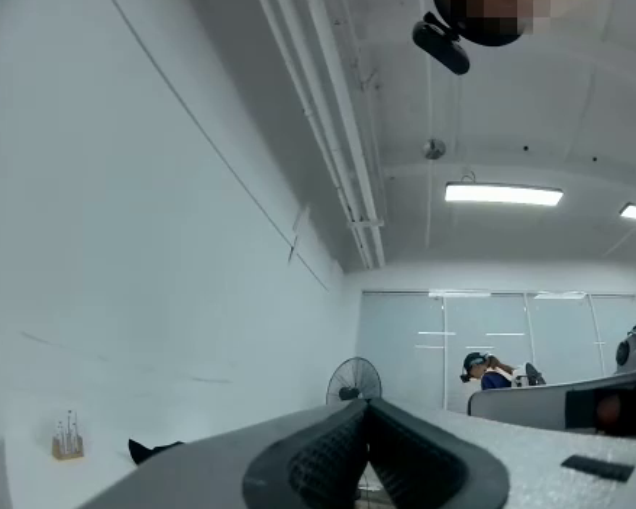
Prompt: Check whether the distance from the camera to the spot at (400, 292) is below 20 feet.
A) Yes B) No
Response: A) Yes

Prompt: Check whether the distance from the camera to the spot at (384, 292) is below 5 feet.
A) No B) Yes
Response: A) No

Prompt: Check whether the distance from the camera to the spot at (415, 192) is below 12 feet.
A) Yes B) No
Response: A) Yes

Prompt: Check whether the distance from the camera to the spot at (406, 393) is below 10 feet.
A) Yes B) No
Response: A) Yes

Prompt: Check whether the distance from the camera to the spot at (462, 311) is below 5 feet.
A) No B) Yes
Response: A) No

